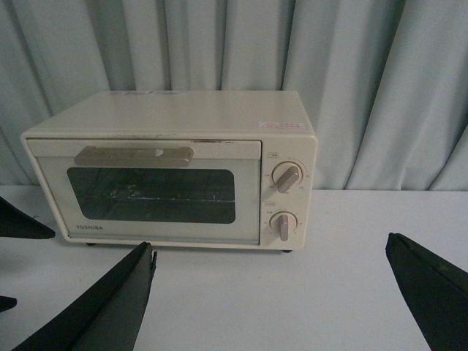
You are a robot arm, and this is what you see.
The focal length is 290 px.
the flat bar handle at (134, 154) left-right offset: 0.122 m to the left
the flat bar handle at (134, 154) distance along gripper axis: 0.223 m
